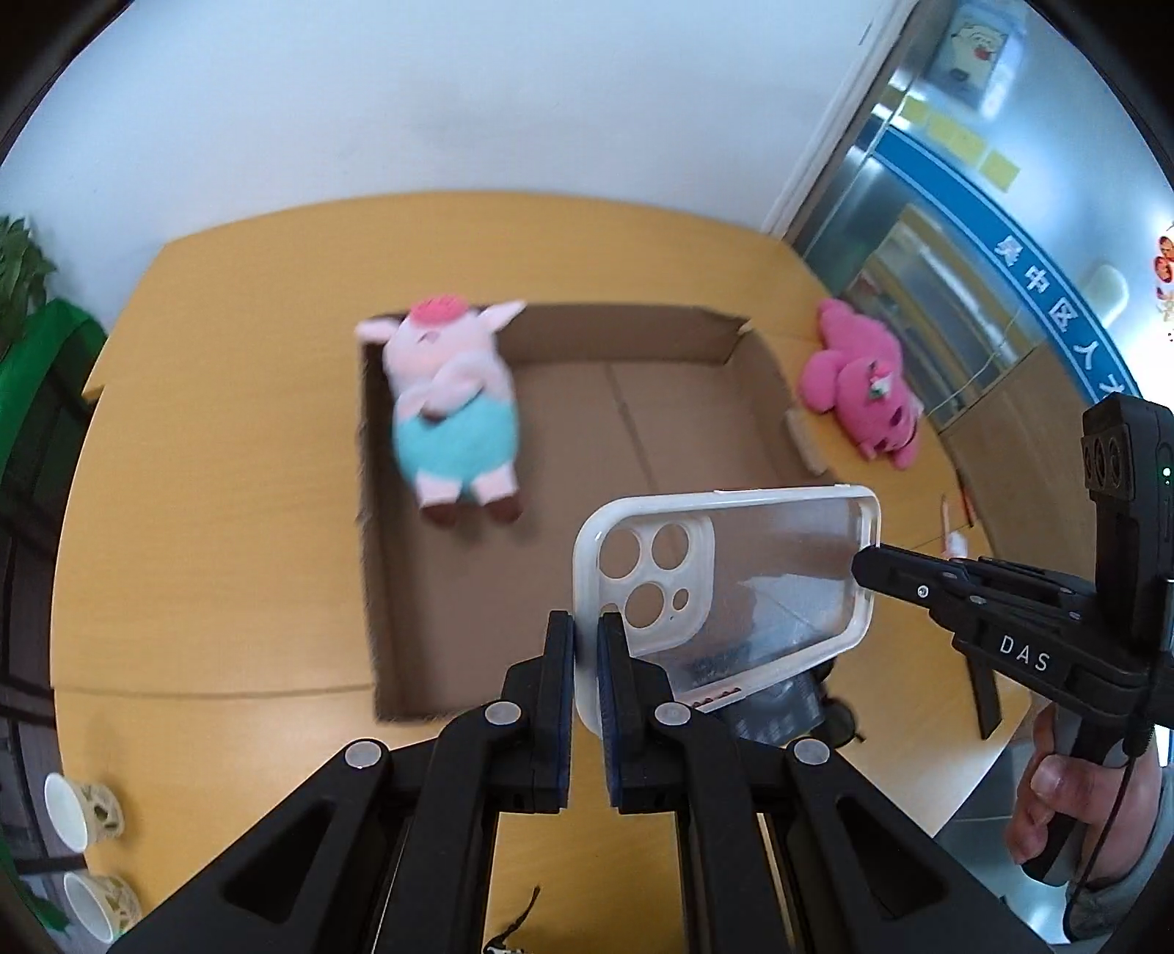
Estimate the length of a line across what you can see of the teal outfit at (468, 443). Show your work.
True size ≈ 9.1 cm
Opposite edges: (399, 466), (518, 428)
Size in the image = sqrt((518 - 399)^2 + (466 - 428)^2) = 125 px
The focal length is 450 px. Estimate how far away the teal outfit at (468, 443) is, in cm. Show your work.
Depth = focal length * true size / size in the image = 450 * 9.1 / 125 = 32.8 cm
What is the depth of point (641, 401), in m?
0.481
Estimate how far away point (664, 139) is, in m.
0.645
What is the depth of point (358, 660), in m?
0.300
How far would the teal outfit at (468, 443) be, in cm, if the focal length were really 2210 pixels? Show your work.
Depth = focal length * true size / size in the image = 2210 * 9.1 / 125 = 160.9 cm
